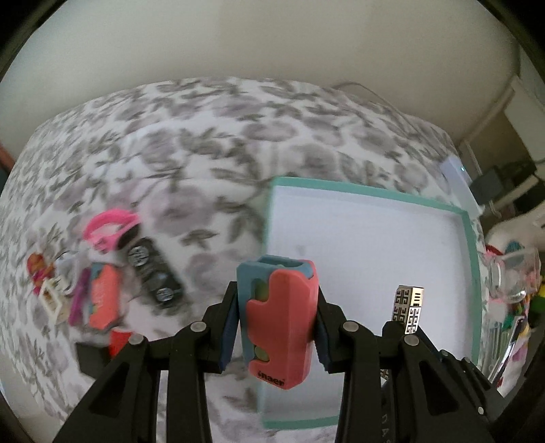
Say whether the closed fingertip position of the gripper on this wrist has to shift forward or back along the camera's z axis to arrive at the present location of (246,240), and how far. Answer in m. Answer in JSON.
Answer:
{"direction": "forward", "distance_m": 0.072}

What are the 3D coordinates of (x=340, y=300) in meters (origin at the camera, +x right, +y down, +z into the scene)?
(0.066, 0.063, 0.185)

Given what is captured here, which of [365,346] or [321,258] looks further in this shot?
[321,258]

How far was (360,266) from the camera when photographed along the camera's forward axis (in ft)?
0.646

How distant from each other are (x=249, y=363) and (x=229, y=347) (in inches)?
1.25

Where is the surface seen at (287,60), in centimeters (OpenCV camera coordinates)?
(3.0, -32.0, 28.7)

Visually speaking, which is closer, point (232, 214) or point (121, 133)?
point (232, 214)

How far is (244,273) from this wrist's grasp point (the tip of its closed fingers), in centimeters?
3.8

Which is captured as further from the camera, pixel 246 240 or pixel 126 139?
pixel 126 139

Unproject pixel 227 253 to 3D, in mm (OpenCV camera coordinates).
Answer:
(-42, 18, 197)

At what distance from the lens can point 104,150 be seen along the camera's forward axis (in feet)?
0.770

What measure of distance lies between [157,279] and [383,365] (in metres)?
0.178

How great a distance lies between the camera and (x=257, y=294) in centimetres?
9.6

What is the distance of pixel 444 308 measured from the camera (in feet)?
0.608

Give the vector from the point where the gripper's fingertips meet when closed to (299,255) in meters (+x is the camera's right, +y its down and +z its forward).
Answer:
(0.027, -0.015, 0.067)

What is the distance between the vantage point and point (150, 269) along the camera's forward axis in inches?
6.35

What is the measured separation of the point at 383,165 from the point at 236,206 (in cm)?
20.4

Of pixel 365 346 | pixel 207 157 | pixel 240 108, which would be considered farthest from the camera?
pixel 240 108

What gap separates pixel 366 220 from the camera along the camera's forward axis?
21.4cm

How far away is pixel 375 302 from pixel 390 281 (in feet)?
0.099

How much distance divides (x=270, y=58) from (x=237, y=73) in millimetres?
73

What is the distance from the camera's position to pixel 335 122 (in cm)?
26.8

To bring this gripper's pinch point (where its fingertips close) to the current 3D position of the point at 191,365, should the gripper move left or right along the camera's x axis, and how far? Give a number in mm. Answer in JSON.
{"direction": "left", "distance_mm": 27}

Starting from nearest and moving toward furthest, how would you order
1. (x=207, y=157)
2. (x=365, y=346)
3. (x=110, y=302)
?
(x=365, y=346) < (x=110, y=302) < (x=207, y=157)

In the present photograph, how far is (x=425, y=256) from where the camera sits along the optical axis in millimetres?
206

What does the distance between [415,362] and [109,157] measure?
380mm

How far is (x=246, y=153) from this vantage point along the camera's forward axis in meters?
0.235
